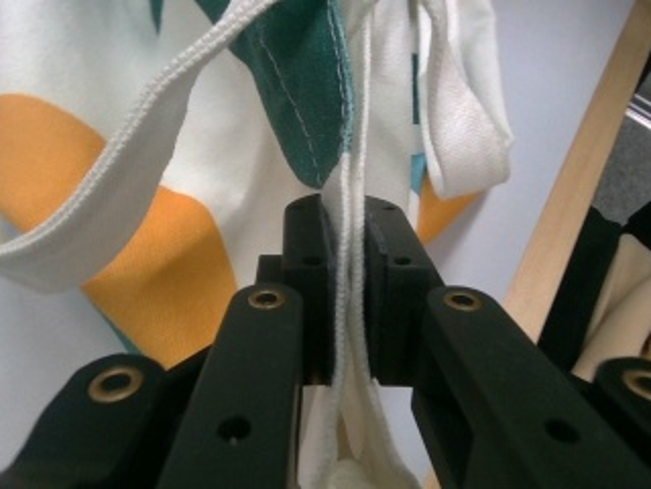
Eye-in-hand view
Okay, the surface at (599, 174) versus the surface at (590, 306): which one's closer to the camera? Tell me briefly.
the surface at (599, 174)
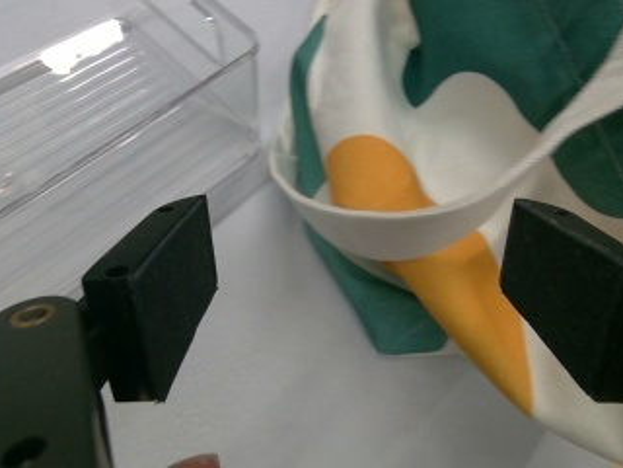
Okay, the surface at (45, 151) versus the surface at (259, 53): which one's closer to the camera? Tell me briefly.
the surface at (45, 151)
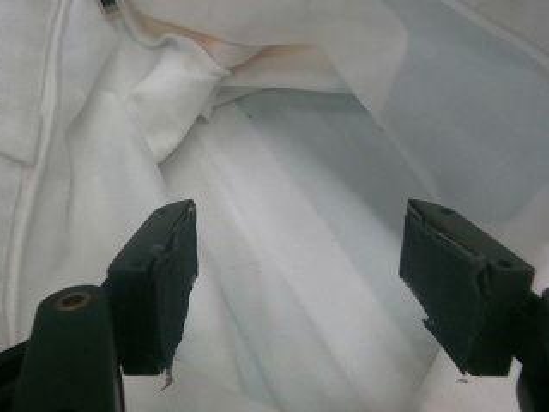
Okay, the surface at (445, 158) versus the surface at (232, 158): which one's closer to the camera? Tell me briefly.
the surface at (445, 158)
